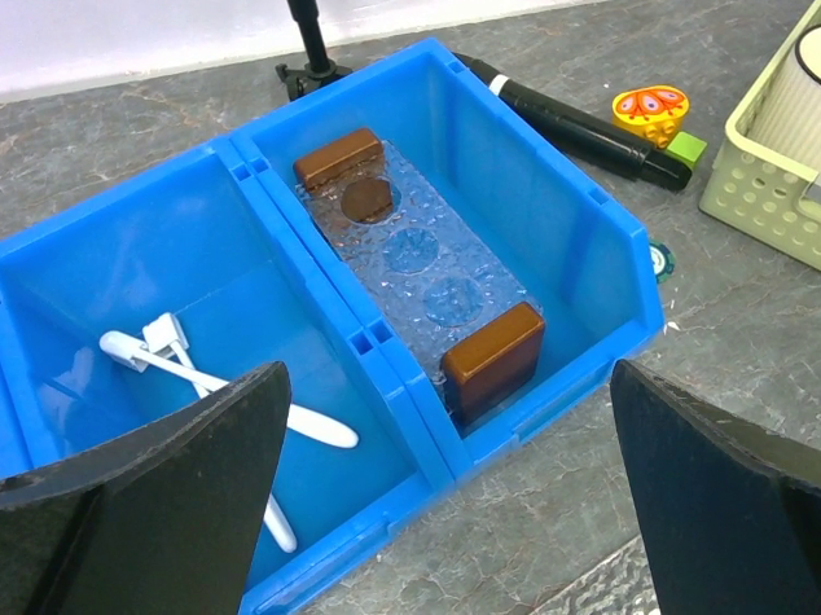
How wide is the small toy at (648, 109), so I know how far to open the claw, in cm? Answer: 5.5
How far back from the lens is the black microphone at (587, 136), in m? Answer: 0.444
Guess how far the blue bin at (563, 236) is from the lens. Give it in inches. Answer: 13.6
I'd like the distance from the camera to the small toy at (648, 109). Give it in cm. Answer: 45.0
